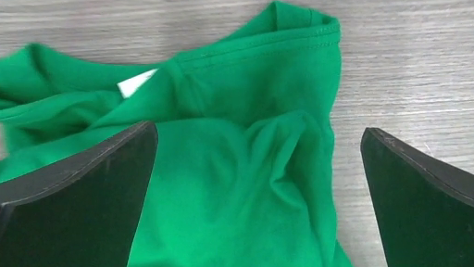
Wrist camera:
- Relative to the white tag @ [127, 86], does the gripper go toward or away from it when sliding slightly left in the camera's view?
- Toward.
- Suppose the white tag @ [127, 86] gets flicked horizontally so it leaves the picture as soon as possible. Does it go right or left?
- Left.
